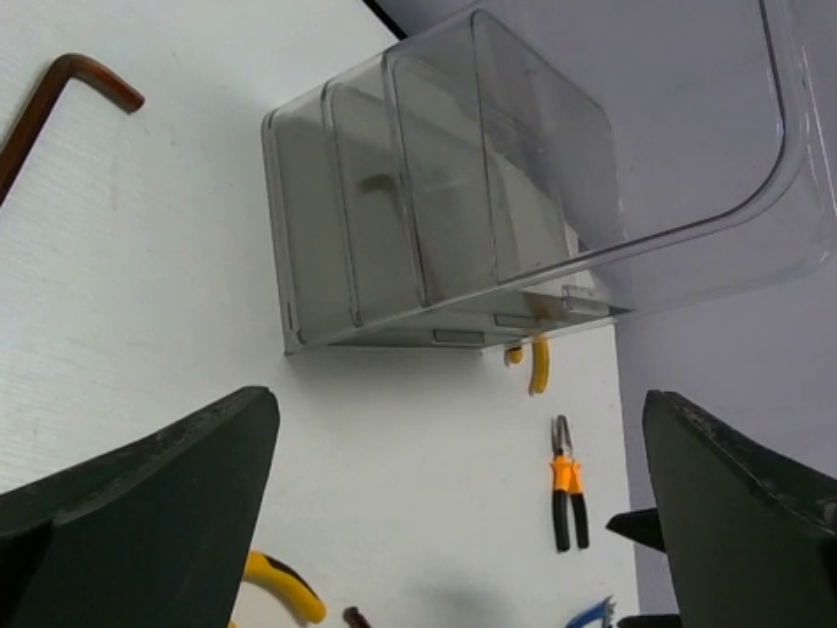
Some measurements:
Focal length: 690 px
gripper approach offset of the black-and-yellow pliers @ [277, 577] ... 0.053 meters
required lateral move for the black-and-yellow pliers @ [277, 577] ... Left
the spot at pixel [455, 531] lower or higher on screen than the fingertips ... Lower
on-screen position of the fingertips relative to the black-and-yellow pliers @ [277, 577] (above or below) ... Above
